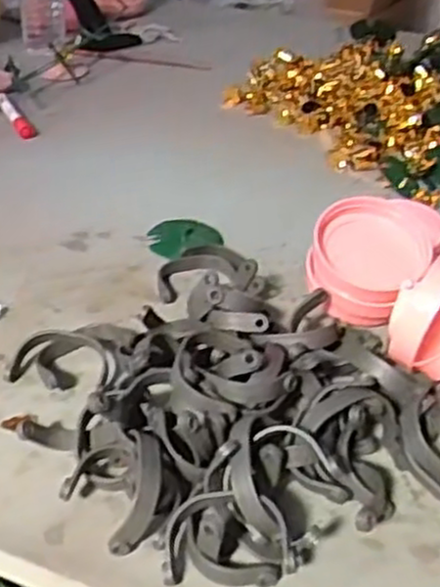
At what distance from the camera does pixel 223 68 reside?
1146 mm

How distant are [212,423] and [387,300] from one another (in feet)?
0.59

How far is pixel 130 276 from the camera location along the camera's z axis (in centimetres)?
71.3

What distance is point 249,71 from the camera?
3.616 ft

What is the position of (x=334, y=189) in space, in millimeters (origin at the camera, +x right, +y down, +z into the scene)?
(132, -121, 884)

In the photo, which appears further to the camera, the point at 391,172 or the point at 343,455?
the point at 391,172

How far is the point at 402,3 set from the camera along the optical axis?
259.1 cm

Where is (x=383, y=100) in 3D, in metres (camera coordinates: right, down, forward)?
(0.219, -0.260, 1.024)

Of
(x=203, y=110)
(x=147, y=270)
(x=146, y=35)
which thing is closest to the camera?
(x=147, y=270)

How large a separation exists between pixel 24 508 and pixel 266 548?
161 mm

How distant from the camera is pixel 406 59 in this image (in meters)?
1.10

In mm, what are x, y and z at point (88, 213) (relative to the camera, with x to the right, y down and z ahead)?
(-143, -87, 815)

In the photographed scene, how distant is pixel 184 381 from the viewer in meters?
0.52

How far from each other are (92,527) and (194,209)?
417mm

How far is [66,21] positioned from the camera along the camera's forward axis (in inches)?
45.48

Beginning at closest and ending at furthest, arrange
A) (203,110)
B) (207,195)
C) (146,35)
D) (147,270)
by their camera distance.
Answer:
(147,270) → (207,195) → (203,110) → (146,35)

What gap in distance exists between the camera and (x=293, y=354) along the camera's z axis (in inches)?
22.97

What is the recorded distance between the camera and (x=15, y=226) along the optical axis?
2.558ft

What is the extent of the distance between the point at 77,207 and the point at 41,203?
0.04 meters

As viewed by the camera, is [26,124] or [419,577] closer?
[419,577]

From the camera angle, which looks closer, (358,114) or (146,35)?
(358,114)

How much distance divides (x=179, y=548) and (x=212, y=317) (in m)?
0.20
